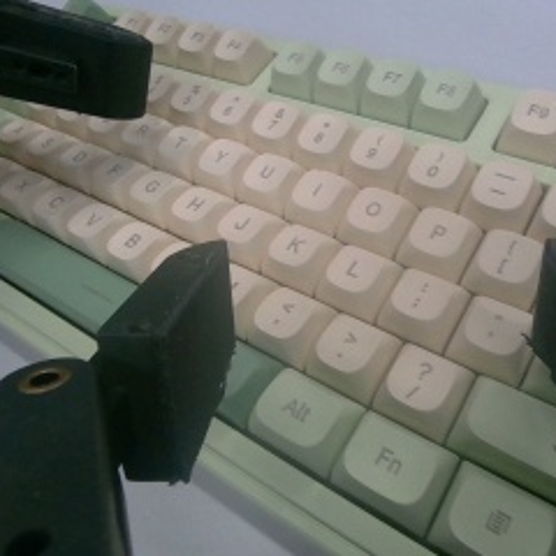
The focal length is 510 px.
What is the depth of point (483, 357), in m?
0.111
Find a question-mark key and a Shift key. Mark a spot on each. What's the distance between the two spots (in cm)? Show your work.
Question-mark key: at (422, 388), depth ≈ 10.8 cm
Shift key: at (554, 436), depth ≈ 9.9 cm
Gap across the image ≈ 2.6 cm
Depth gap = 10.8 - 9.9 = 0.9 cm
Straight-line distance = sqrt(gap across the image^2 + depth gap^2) = sqrt(2.6^2 + 0.9^2) = 2.8 cm
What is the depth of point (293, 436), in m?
0.107
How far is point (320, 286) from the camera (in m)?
0.129
